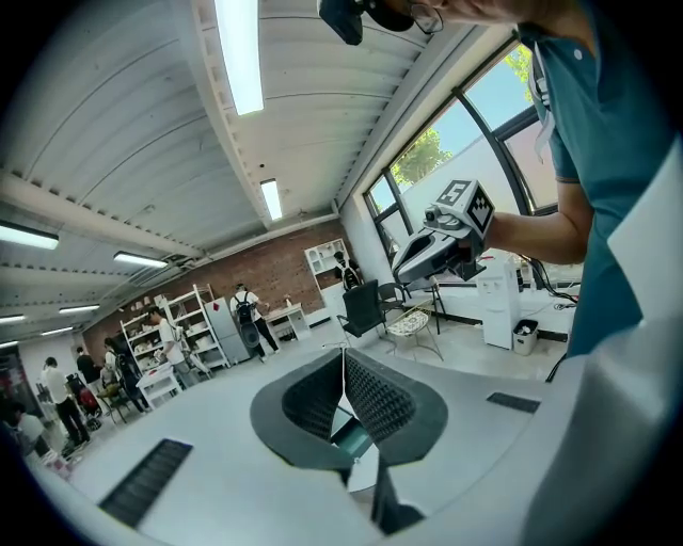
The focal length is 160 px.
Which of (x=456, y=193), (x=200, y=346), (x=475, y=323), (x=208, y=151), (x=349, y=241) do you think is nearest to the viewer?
(x=456, y=193)

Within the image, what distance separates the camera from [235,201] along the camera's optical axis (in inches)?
96.82

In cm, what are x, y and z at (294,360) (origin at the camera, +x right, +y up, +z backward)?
(-87.9, -171.9, -271.3)

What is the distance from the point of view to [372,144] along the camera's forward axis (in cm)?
216.3

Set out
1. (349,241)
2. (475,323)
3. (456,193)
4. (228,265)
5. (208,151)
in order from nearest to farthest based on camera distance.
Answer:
(456,193)
(208,151)
(475,323)
(228,265)
(349,241)

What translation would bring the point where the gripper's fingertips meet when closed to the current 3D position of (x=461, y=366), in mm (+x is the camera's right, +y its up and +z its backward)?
(1239, -953, -1177)

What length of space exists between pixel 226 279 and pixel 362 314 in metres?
3.775

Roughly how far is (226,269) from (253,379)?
288.8 centimetres

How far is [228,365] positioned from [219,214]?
132.77 inches

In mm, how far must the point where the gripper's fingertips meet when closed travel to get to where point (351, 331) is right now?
2182

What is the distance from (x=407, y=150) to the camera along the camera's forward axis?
2.173m

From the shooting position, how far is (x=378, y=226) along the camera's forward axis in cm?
374.3

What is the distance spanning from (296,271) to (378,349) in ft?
9.870

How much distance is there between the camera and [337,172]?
2986 mm

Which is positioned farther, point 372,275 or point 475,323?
point 372,275

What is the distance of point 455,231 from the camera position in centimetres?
20.6

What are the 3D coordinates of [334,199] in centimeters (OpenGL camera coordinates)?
(-18.2, 196.2, -432.3)

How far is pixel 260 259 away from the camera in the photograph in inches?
161.61

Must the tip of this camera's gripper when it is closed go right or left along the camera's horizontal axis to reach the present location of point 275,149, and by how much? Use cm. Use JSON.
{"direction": "left", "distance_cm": 89.0}

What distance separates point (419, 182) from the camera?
7.519 feet

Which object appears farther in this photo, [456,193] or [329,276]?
[329,276]

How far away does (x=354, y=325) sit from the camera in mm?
2042

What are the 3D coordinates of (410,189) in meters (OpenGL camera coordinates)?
(1.213, 1.407, -2.526)

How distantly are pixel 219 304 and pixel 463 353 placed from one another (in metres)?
4.491

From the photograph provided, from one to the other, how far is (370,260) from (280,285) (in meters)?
2.517

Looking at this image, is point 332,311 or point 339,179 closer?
point 339,179

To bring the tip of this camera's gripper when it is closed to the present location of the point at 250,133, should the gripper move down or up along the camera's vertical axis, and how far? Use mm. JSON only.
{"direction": "up", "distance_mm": 1609}
